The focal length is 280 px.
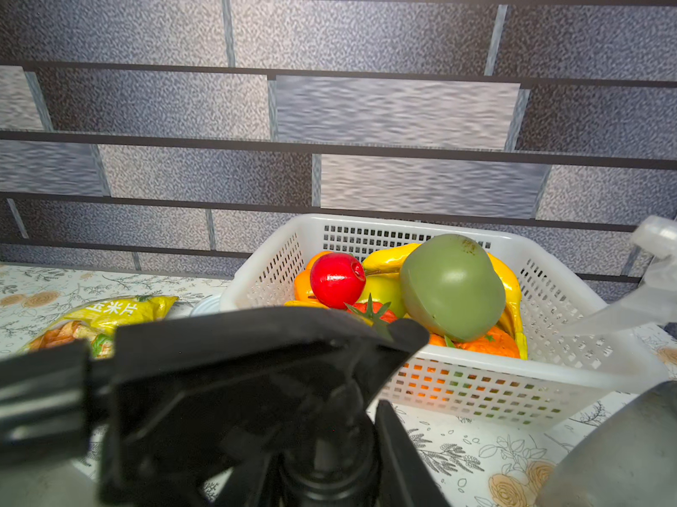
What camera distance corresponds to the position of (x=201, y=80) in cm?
40.7

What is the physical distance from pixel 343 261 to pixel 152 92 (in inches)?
14.86

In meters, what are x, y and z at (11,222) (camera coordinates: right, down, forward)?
(-0.600, -0.053, 0.495)

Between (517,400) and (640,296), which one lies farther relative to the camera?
(517,400)

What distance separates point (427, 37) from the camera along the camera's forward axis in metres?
0.387

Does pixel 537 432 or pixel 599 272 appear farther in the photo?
pixel 599 272

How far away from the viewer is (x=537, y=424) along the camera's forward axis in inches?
10.38

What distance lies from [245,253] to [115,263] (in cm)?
25.6

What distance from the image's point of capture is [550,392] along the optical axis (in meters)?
0.225

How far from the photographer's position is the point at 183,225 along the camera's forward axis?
0.494m

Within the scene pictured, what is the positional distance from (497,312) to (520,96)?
31.3 centimetres

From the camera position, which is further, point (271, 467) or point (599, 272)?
point (599, 272)

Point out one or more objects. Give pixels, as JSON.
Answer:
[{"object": "clear nozzle", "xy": [672, 264]}, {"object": "black spray nozzle", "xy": [247, 372]}]

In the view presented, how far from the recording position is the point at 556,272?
1.098 feet

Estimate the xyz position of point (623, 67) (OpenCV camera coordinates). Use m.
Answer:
(0.379, -0.232, 0.397)

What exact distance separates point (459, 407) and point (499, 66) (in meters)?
0.408

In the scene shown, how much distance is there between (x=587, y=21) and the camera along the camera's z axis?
14.90 inches

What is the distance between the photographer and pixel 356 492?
6.2 cm
